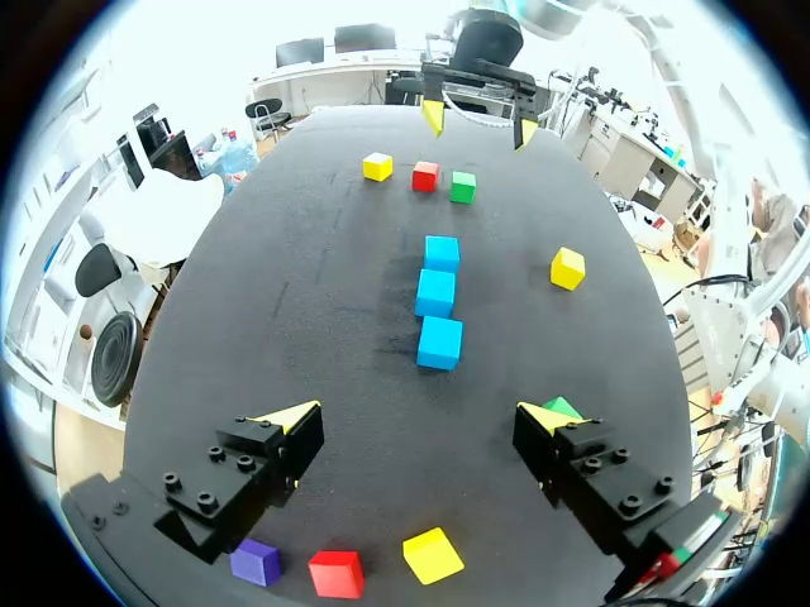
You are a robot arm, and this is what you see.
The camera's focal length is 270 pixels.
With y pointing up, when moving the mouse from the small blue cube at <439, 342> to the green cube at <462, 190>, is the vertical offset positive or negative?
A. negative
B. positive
B.
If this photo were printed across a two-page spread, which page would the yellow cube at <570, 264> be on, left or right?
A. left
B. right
B.
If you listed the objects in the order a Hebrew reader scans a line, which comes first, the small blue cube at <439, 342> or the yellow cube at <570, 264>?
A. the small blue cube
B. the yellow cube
B.
